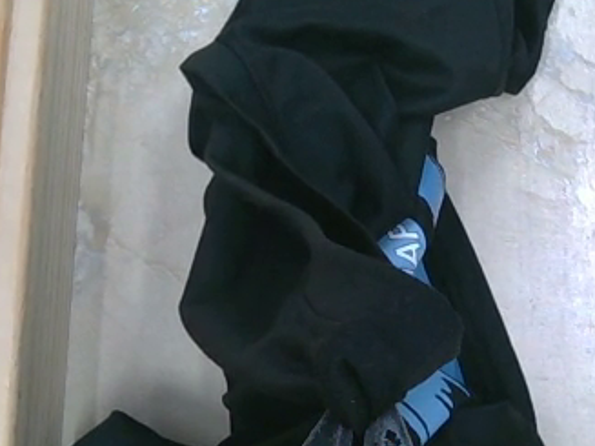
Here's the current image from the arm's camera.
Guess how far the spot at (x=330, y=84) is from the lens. About 11.5 in.
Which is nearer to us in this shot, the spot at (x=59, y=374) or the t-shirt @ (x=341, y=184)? The t-shirt @ (x=341, y=184).
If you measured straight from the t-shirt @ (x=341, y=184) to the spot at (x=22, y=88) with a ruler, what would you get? About 5.7 in.
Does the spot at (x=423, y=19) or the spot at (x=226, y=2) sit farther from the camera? The spot at (x=226, y=2).
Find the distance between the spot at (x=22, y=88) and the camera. About 12.9 in.
